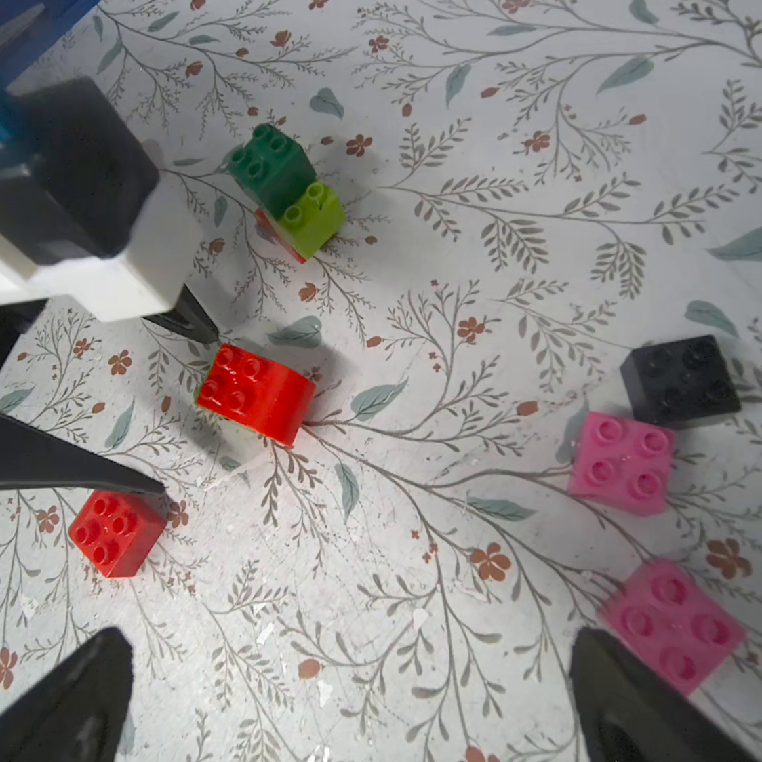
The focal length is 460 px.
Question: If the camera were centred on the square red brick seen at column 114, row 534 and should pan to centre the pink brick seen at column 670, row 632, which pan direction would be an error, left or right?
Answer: left

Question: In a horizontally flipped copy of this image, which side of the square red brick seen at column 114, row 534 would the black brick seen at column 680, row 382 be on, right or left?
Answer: left

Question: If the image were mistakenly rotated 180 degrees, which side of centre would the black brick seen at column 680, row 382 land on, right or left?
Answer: left

